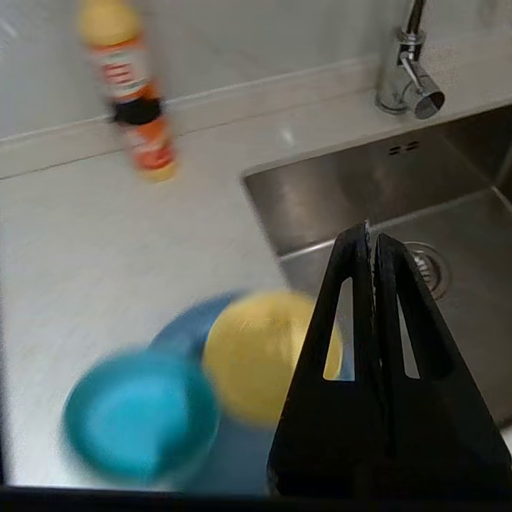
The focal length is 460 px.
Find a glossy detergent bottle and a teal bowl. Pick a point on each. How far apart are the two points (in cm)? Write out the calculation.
Glossy detergent bottle: at (108, 33), depth ≈ 42.5 cm
Teal bowl: at (142, 411), depth ≈ 40.2 cm
Difference across the image ≈ 34.5 cm
Depth difference = 42.5 - 40.2 = 2.3 cm
Total distance = √(difference across the image² + depth difference²) = √(34.5² + 2.3²) = 34.6 cm
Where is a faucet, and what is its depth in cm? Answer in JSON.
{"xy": [408, 87], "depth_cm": 64.4}
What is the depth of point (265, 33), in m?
0.59
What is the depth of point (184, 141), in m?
0.64
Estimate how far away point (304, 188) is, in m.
0.68
